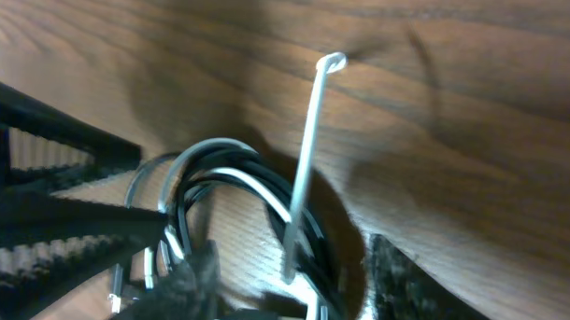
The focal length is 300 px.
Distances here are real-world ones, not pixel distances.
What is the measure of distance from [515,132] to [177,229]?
0.153 meters

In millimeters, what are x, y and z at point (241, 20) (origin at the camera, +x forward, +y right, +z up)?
(161, -23, 74)

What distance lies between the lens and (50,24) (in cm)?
27.0

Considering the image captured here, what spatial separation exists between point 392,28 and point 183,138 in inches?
5.01

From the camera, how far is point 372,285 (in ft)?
0.263

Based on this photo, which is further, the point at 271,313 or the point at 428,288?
the point at 271,313

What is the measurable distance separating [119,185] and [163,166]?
5.0 centimetres

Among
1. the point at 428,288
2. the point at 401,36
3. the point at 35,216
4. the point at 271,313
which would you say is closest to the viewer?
the point at 428,288

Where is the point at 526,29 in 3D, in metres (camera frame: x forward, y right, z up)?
(0.100, 0.081, 0.044)

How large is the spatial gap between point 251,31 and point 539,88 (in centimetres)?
12.5

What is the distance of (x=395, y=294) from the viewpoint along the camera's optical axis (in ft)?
0.224

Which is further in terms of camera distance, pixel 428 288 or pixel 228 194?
pixel 228 194

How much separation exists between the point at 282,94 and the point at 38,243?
11.0 cm

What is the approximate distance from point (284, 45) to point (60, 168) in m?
0.128

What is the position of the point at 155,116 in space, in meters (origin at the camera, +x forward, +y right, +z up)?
(0.196, -0.084, 0.028)

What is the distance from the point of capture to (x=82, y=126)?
5.85 inches

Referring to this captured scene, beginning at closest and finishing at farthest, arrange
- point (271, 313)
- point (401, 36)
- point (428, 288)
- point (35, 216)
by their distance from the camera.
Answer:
point (428, 288) < point (35, 216) < point (401, 36) < point (271, 313)

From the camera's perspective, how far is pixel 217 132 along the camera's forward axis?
0.553 feet

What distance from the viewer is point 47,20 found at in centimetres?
27.4

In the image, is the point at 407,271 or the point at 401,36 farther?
the point at 401,36

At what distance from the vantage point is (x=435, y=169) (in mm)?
114

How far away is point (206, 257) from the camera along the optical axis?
0.269 ft

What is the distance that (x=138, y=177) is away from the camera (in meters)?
0.203
